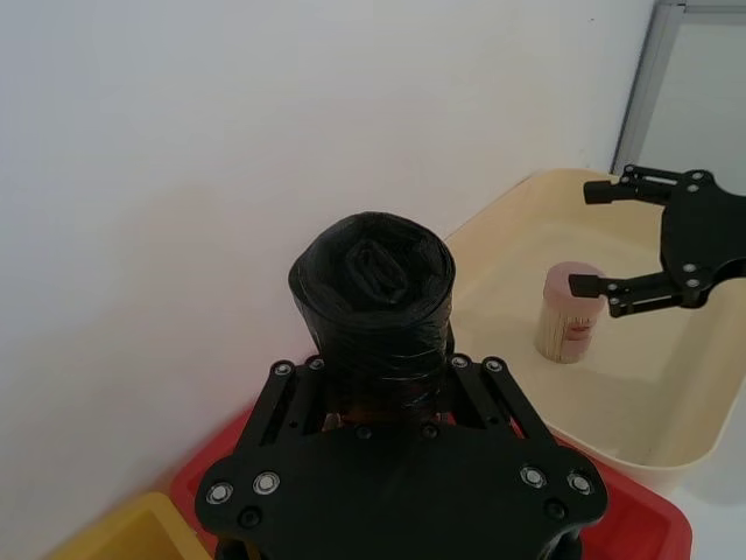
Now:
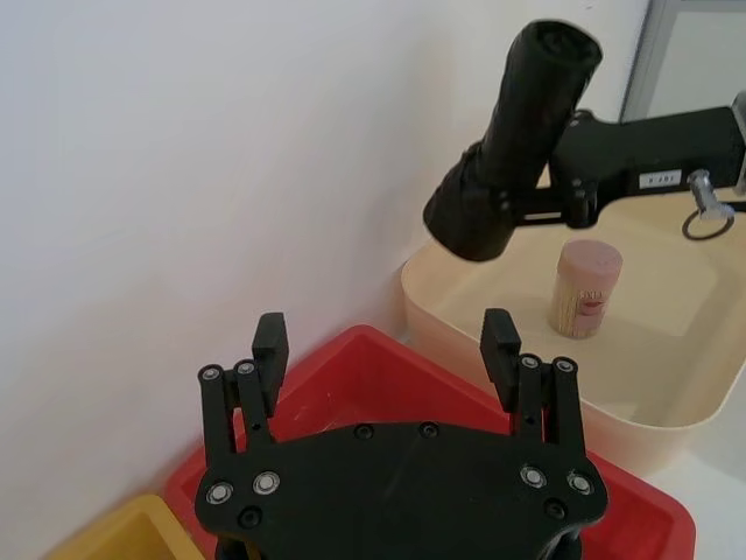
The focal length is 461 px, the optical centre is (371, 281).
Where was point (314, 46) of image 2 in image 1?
[325, 58]
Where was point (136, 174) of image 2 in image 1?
[154, 178]
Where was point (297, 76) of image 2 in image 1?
[309, 86]
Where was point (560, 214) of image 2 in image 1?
moved
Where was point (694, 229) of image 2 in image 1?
hidden
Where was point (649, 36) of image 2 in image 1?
[649, 52]
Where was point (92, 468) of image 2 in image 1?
[102, 465]
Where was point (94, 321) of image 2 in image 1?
[109, 320]
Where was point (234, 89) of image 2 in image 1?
[249, 98]
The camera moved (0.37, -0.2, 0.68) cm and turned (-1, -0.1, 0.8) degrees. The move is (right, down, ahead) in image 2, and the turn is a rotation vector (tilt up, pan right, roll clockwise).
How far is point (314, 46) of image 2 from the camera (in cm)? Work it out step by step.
In image 1: (325, 58)
Lens distortion: small
Without the rotation = (325, 58) rotated by (1, 0.1, -0.8) degrees = (322, 49)
Shift in x = 322 - 314 = 8 px, too small to triangulate
Depth: about 24.9 cm
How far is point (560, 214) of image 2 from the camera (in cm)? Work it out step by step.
In image 1: it moved, so can't triangulate
Depth: about 25.3 cm
